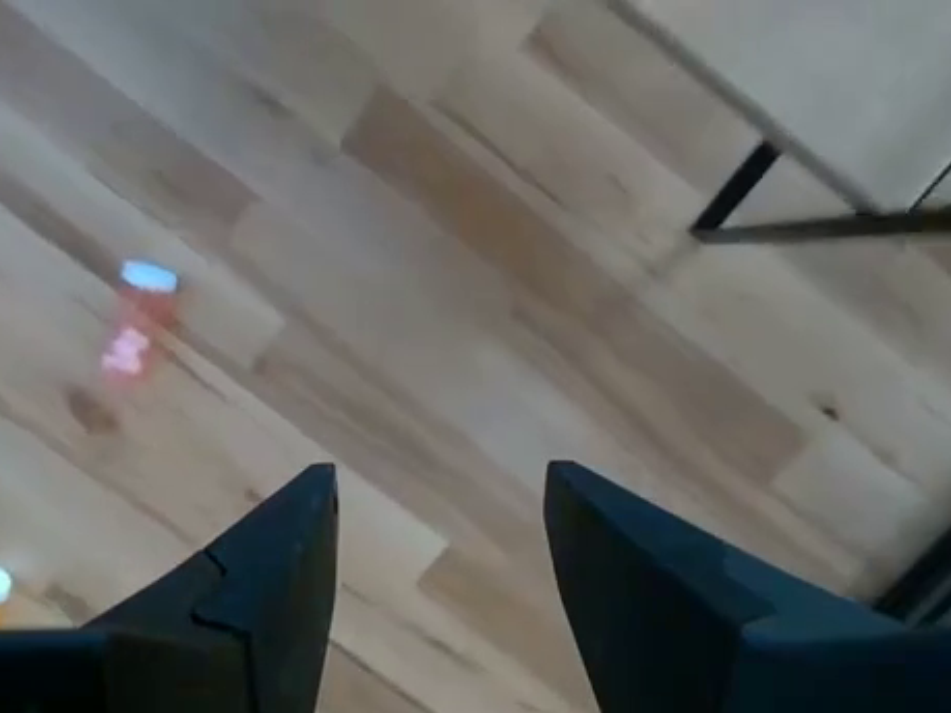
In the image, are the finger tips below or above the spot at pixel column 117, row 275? below
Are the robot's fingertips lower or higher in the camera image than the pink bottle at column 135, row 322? lower
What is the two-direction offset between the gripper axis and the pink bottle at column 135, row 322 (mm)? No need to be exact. left by 147, down by 44
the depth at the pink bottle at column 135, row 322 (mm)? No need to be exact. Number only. 359
